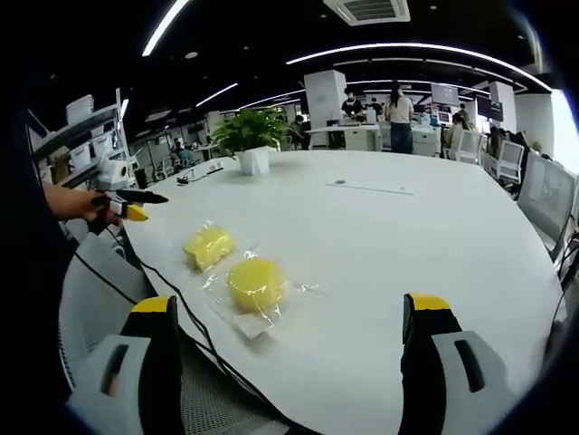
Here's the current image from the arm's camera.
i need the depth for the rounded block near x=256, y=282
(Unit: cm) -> Approx. 24.0cm.
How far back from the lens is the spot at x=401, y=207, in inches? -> Approx. 16.5in.
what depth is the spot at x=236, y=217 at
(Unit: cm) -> Approx. 51.9cm.
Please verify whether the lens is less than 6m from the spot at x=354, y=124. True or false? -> True.
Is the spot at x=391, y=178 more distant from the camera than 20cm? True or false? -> True.
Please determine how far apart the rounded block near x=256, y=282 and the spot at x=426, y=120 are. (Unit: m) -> Approx. 5.691m.
